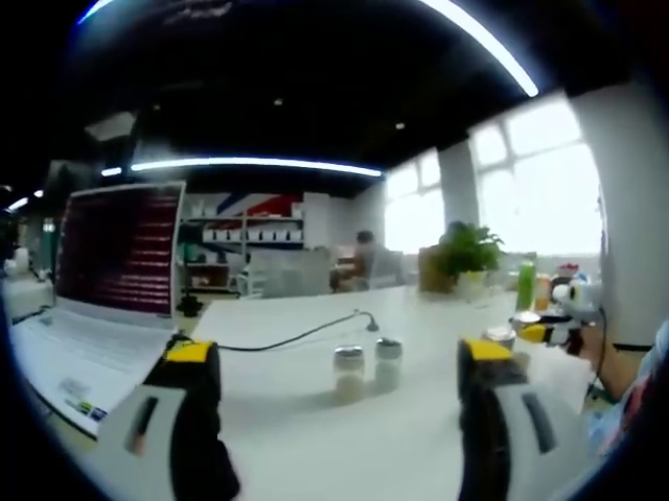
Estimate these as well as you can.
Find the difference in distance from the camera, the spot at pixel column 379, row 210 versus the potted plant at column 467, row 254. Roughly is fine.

My estimate is 366 centimeters.

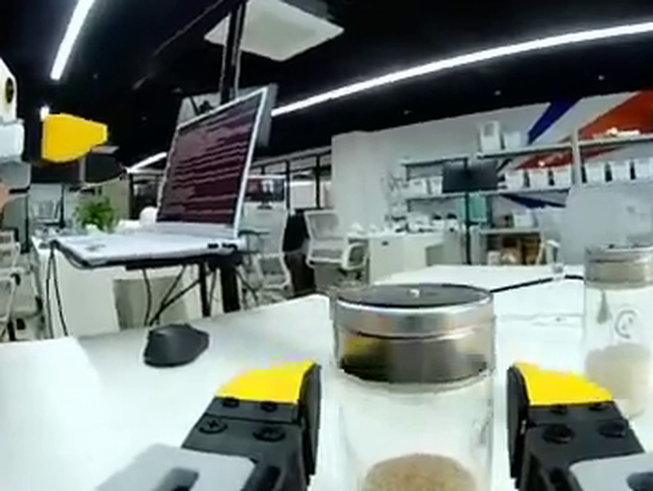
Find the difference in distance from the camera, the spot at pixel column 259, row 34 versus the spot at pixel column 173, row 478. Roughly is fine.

My estimate is 300 centimeters.

